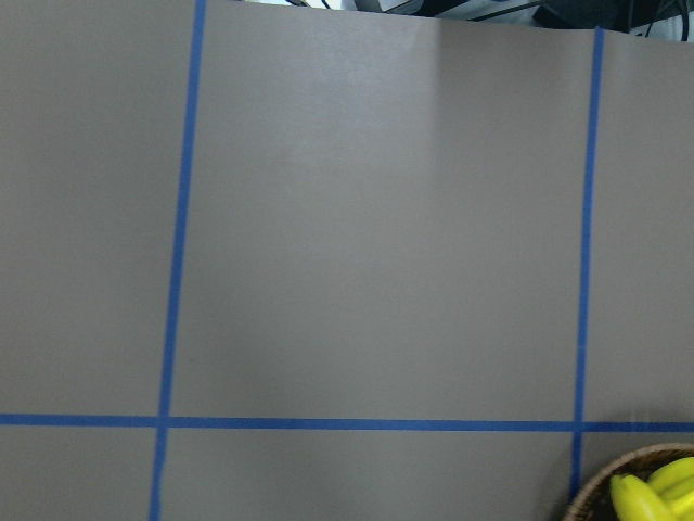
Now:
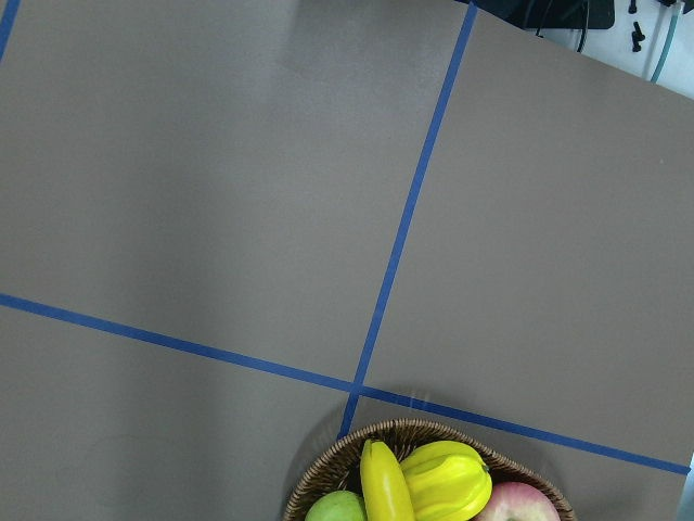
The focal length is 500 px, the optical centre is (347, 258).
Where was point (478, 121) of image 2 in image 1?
[628, 136]
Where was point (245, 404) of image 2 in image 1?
[477, 466]
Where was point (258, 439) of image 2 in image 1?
[498, 497]
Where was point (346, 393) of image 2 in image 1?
[569, 433]
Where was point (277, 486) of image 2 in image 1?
out of view
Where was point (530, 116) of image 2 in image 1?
[676, 119]
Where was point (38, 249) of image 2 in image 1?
[256, 363]
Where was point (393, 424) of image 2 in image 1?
[635, 455]
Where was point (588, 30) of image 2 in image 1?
[683, 17]
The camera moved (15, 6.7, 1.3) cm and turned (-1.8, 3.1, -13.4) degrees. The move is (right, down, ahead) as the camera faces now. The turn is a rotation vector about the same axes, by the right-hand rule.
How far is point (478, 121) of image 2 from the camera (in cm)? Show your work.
Same point in image 1: (628, 136)
Lens distortion: small
Corrected for the turn = (628, 136) rotated by (1.8, -3.1, 13.4) degrees = (617, 187)
Disparity in x = 617 - 478 = 139 px
Pixels from centre = 617 - 347 = 270 px
Depth = (focal length * move right - pixels from centre * move ahead) / disparity = (500 * 15 - 270 * 1.3) / 139 = (7500 - 351) / 139 = 7149 / 139 = 51.4 cm
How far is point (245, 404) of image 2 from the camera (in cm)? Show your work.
Same point in image 1: (477, 466)
Lens distortion: small
Corrected for the turn = (477, 466) rotated by (1.8, -3.1, 13.4) degrees = (399, 467)
Disparity in x = 399 - 245 = 154 px
Pixels from centre = 399 - 347 = 52 px
Depth = (focal length * move right - pixels from centre * move ahead) / disparity = (500 * 15 - 52 * 1.3) / 154 = (7500 - 67.6) / 154 = 7432.4 / 154 = 48.3 cm
